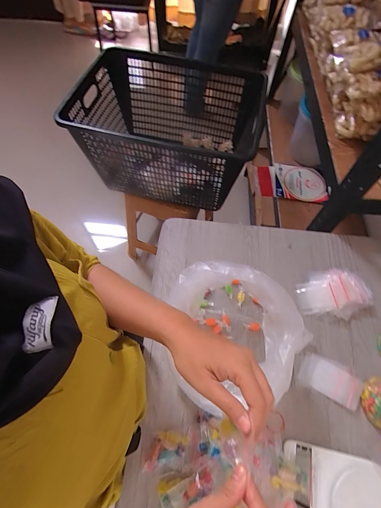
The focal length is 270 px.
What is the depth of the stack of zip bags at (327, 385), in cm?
48.7
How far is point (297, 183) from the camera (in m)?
1.030
